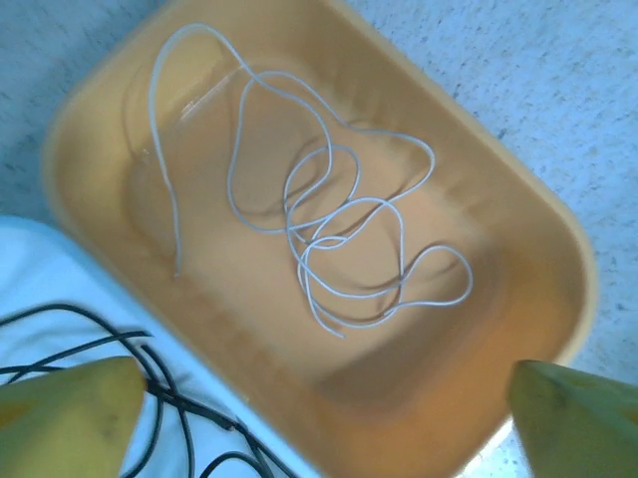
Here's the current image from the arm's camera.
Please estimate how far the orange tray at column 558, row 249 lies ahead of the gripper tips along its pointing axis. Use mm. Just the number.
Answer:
94
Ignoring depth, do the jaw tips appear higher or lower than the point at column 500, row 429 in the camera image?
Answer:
Higher
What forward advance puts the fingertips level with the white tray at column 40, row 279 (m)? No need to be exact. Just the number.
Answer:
0.11
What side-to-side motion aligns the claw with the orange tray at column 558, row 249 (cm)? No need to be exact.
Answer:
right: 11
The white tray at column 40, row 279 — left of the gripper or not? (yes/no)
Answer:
Yes
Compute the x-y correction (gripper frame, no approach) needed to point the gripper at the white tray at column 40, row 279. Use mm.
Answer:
left: 163 and down: 48
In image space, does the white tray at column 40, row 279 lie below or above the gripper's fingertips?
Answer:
Above
